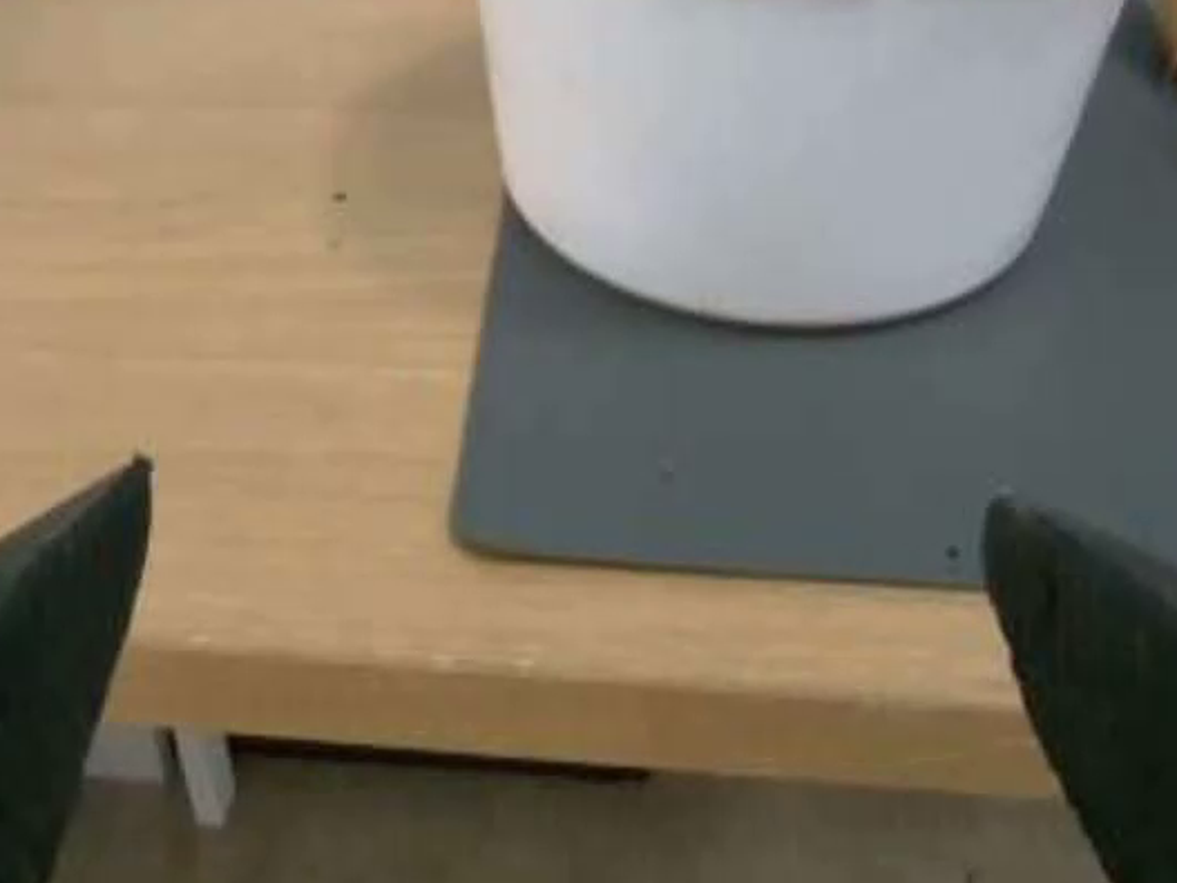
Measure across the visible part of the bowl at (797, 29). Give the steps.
True span ≈ 18.1 cm
Edges: (486, 44), (1117, 14)
Span in pixels = √((1117 - 486)² + (44 - 14)²) = 632 px
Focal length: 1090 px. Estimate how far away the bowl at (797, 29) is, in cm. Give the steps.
Depth = focal length × true span / span in pixels = 1090 × 18.1 / 632 = 31.2 cm
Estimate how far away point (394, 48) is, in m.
0.512
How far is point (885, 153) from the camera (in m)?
0.299
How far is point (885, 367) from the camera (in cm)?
32.5
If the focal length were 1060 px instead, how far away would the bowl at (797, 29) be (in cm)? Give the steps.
Depth = focal length × true span / span in pixels = 1060 × 18.1 / 632 = 30.4 cm
